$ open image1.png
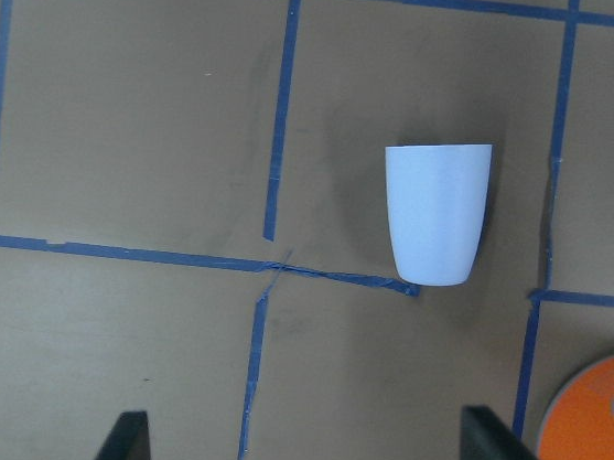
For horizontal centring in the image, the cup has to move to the left.
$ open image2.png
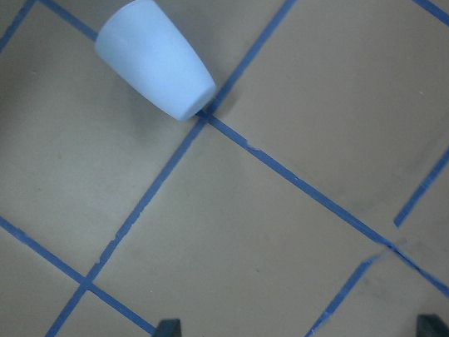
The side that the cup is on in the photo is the left.
